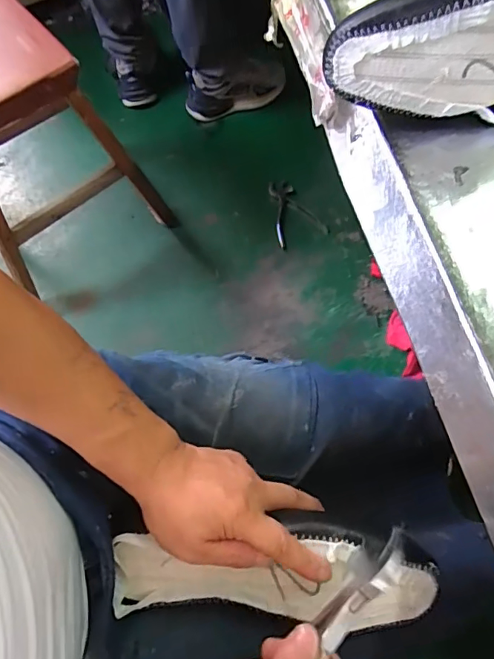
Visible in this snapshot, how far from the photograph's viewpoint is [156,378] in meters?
0.469

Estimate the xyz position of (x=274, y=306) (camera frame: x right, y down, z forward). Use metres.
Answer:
(0.060, -0.052, 1.079)

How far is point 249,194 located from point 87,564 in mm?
974

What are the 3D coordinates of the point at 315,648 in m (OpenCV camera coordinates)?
(0.044, 0.206, 0.314)

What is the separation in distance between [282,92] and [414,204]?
986 millimetres

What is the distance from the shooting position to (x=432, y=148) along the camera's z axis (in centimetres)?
39.3

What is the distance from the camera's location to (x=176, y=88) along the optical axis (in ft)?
4.091

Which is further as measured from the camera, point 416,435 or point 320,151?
point 320,151

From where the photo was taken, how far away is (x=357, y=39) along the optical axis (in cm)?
34.3

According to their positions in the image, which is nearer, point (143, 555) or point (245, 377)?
point (143, 555)

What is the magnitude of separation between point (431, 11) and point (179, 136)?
1.016 metres

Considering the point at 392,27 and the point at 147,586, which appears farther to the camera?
the point at 147,586

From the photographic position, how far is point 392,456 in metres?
0.541

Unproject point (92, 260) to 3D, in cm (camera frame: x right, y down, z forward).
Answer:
(-38.5, -17.3, 121.0)

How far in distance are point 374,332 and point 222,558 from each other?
746 millimetres

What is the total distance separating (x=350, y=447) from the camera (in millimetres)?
499

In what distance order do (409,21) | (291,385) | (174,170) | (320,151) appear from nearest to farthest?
(409,21), (291,385), (320,151), (174,170)

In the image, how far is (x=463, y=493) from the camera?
656mm

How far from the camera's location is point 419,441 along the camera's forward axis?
0.537 meters

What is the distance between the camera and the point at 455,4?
1.037ft

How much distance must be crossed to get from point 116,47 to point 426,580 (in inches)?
50.85

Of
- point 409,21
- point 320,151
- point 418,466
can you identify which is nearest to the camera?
point 409,21

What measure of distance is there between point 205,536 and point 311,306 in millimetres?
757
